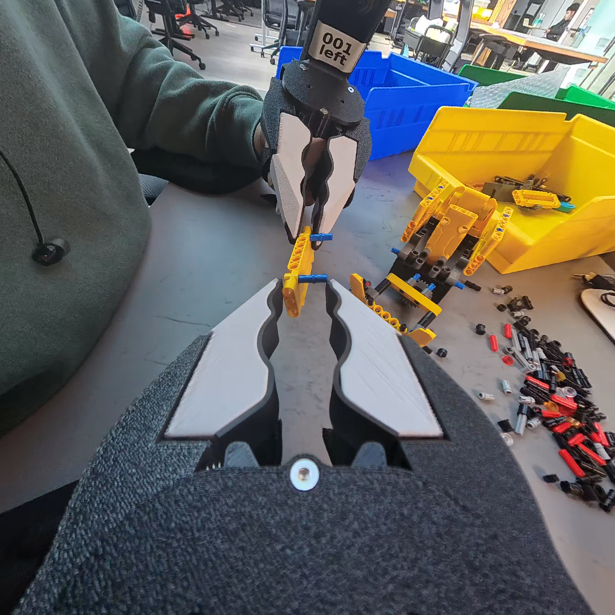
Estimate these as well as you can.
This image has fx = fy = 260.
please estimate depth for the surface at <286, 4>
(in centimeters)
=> 255.2 centimeters.
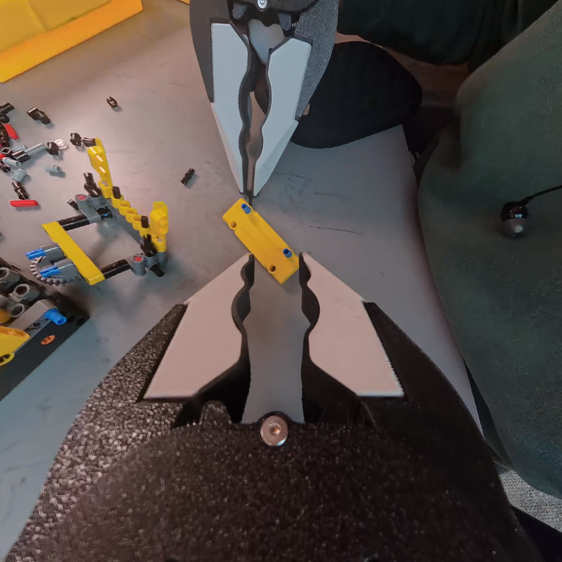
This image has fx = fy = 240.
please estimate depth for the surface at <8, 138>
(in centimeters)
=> 19.9 centimeters.
